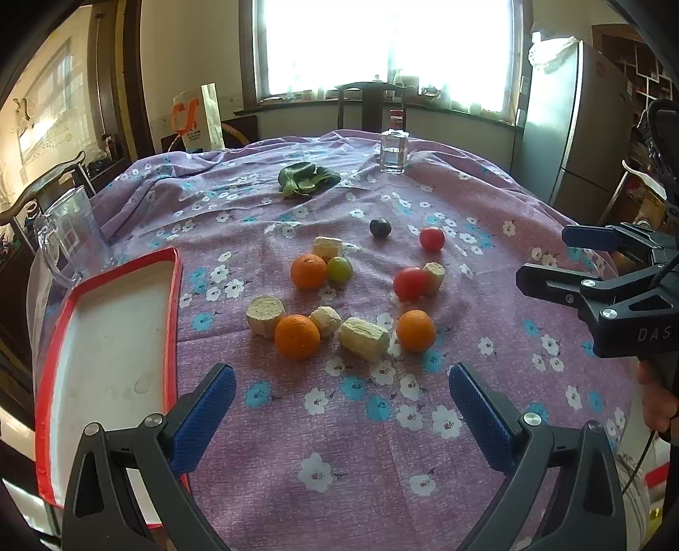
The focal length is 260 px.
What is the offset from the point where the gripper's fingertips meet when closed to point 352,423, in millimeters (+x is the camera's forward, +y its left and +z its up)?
(38, -7, -60)

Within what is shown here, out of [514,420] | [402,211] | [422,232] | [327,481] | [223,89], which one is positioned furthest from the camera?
[223,89]

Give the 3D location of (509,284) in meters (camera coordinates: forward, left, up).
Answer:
(0.271, -0.200, 0.008)

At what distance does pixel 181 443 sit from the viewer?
0.190ft

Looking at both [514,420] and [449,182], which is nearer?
[514,420]

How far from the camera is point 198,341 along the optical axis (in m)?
0.215

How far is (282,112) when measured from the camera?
4.371 ft

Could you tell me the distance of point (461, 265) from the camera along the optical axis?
0.926ft

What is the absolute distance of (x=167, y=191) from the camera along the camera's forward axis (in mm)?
414

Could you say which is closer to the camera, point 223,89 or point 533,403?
point 533,403

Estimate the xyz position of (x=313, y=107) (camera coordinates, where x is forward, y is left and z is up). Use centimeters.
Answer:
(131.4, 18.8, 112.8)

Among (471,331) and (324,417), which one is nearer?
(324,417)

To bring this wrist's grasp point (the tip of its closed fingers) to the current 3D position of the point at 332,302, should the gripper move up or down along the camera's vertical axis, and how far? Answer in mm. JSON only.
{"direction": "up", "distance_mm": 23}

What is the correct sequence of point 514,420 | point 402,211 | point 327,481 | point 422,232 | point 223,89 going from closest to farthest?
point 514,420 → point 327,481 → point 422,232 → point 402,211 → point 223,89

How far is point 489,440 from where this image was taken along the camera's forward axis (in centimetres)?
6.8

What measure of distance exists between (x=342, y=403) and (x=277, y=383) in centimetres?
5.2

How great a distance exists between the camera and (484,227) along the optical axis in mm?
361

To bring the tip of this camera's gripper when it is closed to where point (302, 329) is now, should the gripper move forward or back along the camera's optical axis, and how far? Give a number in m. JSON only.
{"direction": "forward", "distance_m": 0.063}

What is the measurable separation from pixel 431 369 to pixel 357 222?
22.5cm

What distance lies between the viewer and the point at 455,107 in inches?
50.12

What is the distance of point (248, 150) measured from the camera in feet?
2.297

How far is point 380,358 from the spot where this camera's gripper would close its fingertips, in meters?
0.081

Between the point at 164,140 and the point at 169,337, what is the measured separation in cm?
202.4

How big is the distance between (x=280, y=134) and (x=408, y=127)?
2.647 ft

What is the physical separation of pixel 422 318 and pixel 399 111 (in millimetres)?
449

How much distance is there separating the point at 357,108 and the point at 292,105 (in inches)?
16.06

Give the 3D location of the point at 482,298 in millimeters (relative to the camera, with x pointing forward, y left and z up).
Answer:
(253, -149, -8)
